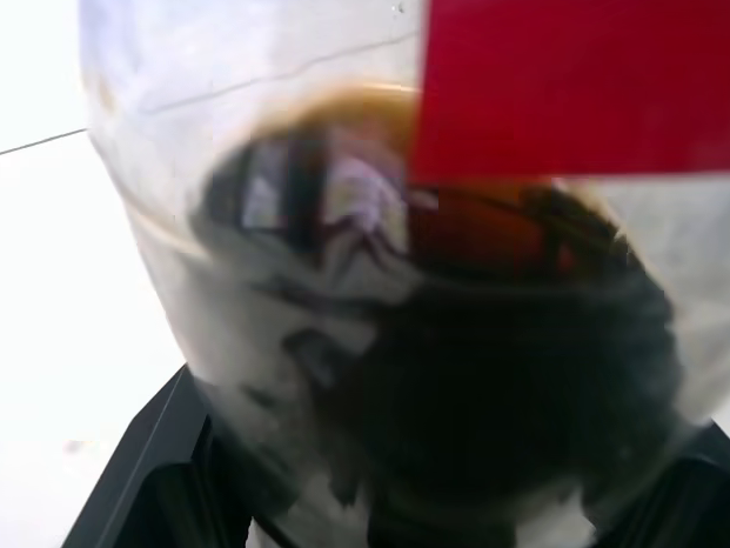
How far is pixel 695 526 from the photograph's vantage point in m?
0.063

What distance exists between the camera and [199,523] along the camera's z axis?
65mm

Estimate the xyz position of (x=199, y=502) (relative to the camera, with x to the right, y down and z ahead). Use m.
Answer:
(-0.023, 0.032, 0.064)

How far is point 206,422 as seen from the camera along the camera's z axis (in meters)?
0.068

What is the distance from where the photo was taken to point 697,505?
0.207ft

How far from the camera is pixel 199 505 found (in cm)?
6.4

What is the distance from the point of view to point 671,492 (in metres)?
0.065

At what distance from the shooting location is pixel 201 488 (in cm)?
6.4

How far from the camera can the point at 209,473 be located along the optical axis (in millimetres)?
65

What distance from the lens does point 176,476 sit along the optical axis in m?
0.062
